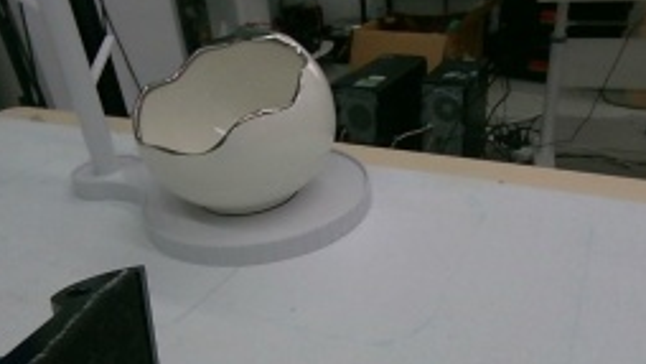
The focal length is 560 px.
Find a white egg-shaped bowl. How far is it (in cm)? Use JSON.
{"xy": [222, 156], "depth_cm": 32.4}
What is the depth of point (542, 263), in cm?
33.2
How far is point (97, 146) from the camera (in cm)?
44.1
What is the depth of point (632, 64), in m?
1.68
